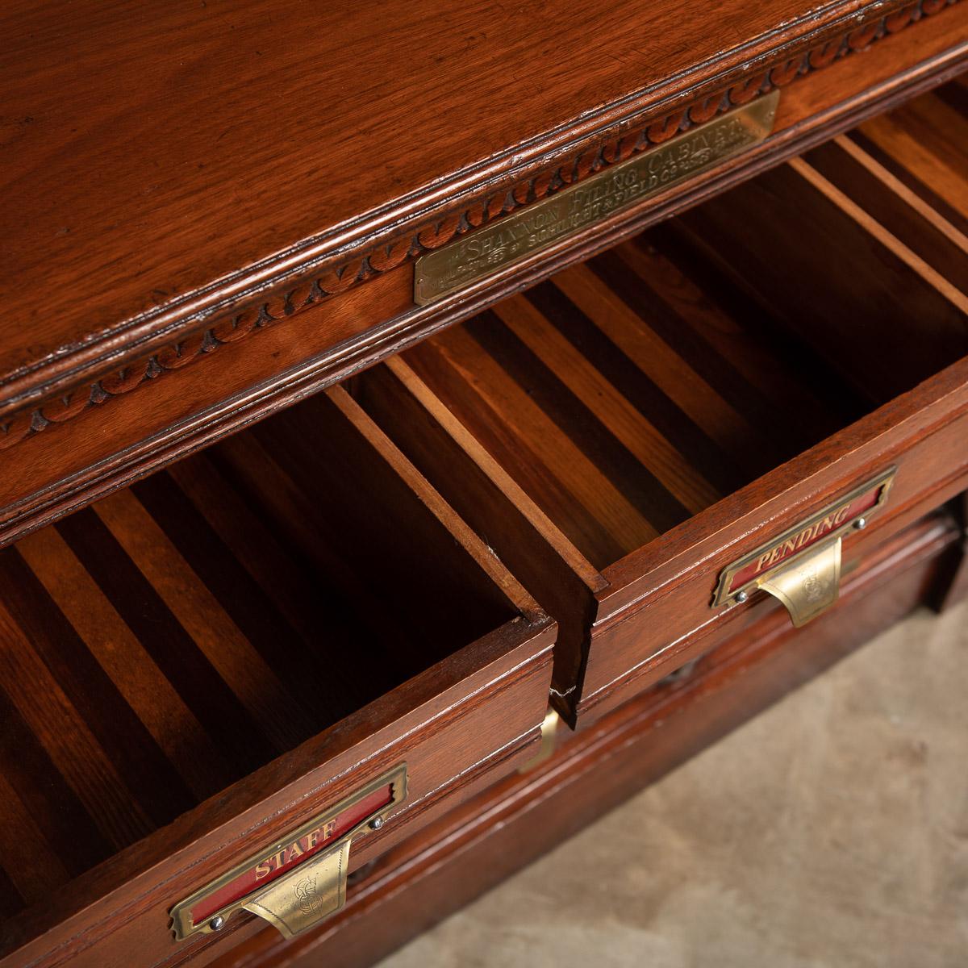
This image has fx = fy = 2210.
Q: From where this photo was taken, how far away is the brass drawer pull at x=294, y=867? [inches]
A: It's about 32.2 inches away.
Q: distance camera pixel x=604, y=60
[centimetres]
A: About 81.0 centimetres.
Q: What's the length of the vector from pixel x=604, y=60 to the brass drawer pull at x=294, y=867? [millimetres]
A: It's about 318 millimetres.
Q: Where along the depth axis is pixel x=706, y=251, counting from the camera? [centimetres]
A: 105.8 centimetres, roughly.
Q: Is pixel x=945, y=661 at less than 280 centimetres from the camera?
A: yes
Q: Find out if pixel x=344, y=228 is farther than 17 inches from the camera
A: yes
